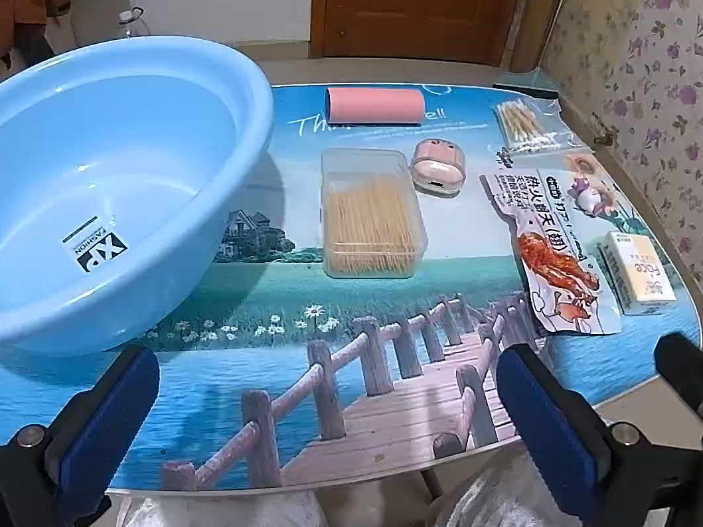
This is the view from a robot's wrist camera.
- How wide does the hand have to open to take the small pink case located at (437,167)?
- approximately 0.041 m
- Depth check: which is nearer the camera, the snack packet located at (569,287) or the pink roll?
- the snack packet
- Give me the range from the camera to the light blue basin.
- approximately 0.263 m
